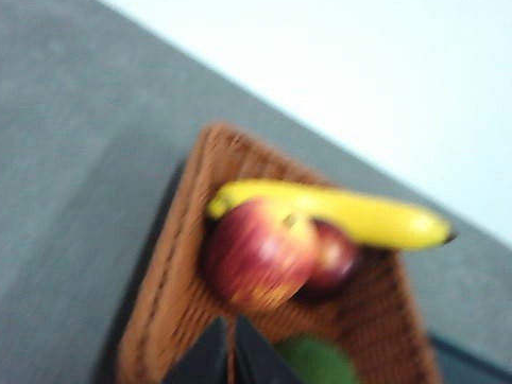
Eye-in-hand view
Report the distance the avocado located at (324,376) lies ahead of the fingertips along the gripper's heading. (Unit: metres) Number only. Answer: 0.096
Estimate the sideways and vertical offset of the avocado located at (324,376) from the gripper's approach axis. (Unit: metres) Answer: 0.046 right; 0.091 down
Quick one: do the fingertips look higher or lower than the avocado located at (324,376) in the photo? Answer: higher
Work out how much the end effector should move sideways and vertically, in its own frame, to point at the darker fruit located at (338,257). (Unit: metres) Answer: 0.076 right; 0.079 down
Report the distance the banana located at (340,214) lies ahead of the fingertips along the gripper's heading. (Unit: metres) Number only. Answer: 0.257
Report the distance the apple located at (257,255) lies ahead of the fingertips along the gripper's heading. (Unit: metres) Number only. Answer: 0.159
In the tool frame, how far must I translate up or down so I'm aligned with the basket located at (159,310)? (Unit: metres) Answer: 0.044 down
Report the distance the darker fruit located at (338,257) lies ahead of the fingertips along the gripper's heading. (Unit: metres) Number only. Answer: 0.209
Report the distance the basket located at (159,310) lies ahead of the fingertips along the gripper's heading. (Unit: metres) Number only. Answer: 0.081
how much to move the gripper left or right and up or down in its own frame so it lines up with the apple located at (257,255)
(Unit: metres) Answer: 0.015 right; 0.054 down
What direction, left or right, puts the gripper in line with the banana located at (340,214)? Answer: right
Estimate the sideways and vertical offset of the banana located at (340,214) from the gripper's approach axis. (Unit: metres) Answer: 0.086 right; 0.064 down
